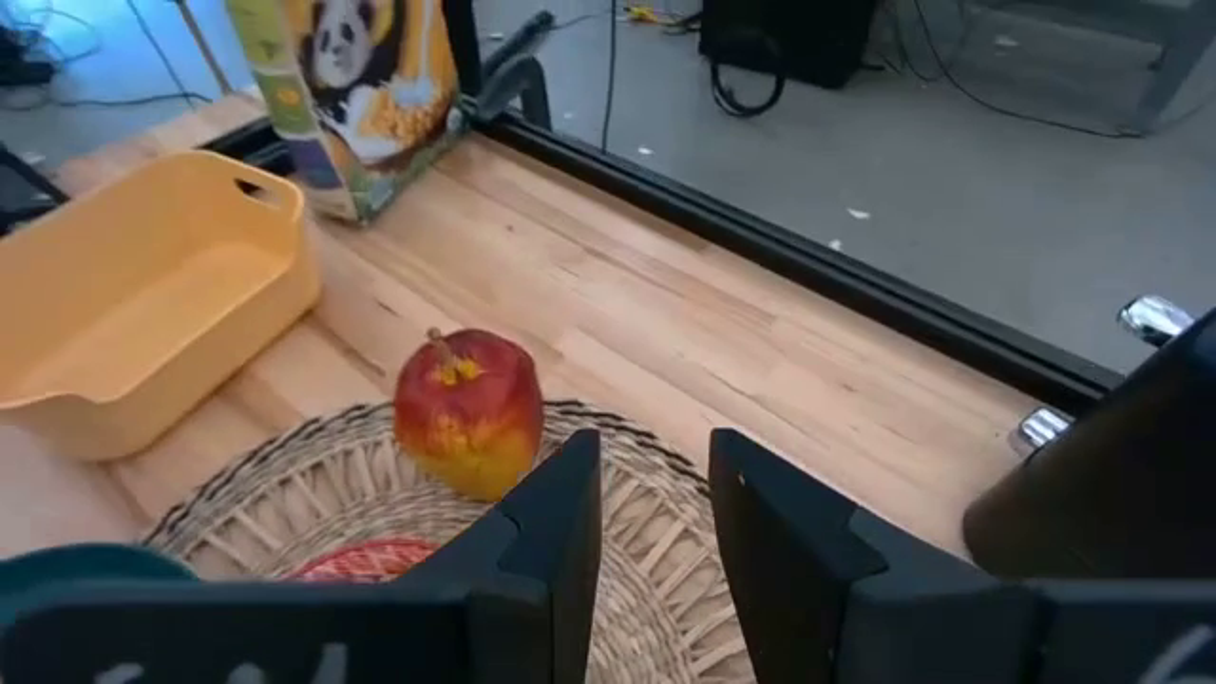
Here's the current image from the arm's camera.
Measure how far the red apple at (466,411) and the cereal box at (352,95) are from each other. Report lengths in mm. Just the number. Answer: 293
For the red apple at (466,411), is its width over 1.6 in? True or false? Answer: True
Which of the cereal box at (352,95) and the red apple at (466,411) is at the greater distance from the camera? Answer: cereal box
